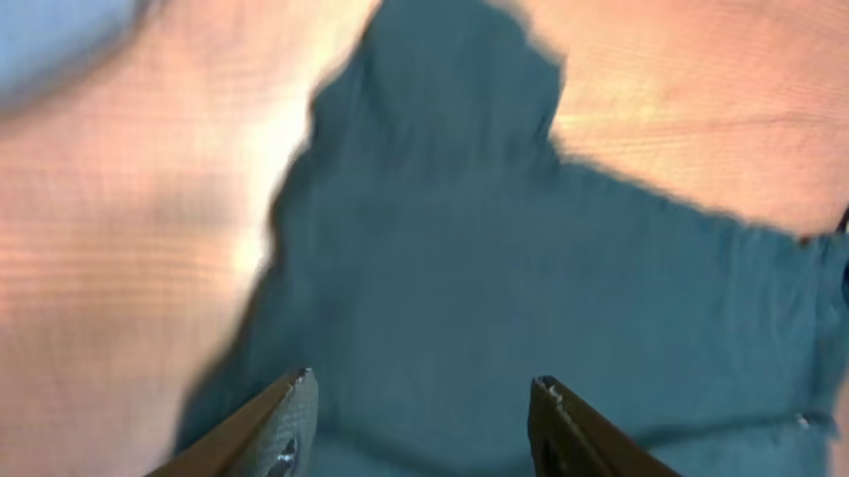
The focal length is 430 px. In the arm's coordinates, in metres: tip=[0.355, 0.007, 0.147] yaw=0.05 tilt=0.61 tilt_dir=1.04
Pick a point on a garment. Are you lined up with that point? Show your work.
Garment: pixel (482, 269)
Spot straight below the gripper: (321, 308)
Error right in the picture ≈ 0.101 m
Error up in the picture ≈ 0.023 m
Picture right, in the arm's axes = (cos(yaw), sin(yaw)) = (cos(0.05), sin(0.05)) = (0.999, 0.050)
Picture up, in the arm's axes = (-sin(yaw), cos(yaw)) = (-0.050, 0.999)
Move = error right × picture right + error up × picture up = 0.101 × (0.999, 0.050) + 0.023 × (-0.050, 0.999) = (0.100, 0.028) m
Goal = tip + move = (0.355, 0.007) + (0.100, 0.028) = (0.455, 0.035) m
Length of the move = √(0.100² + 0.028²) = 0.104 m
Lined up (within 0.02 m)? 0.104 ≥ 0.02, so no
